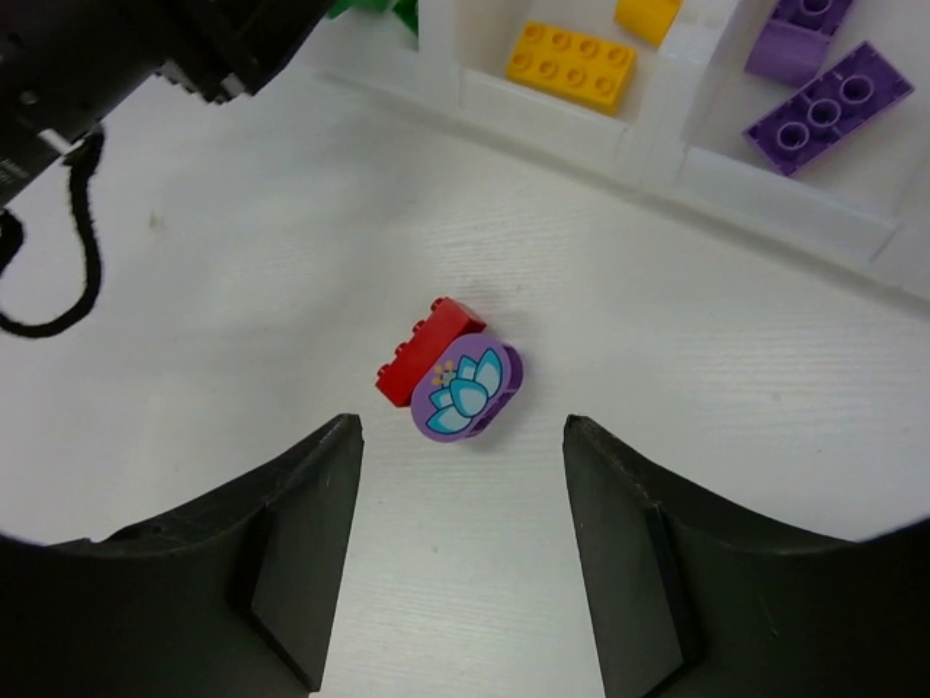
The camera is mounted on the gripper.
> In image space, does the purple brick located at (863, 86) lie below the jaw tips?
No.
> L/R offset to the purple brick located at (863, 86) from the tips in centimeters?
That's 18.0 centimetres right.
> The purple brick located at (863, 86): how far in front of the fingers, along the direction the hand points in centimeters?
17.4 centimetres.
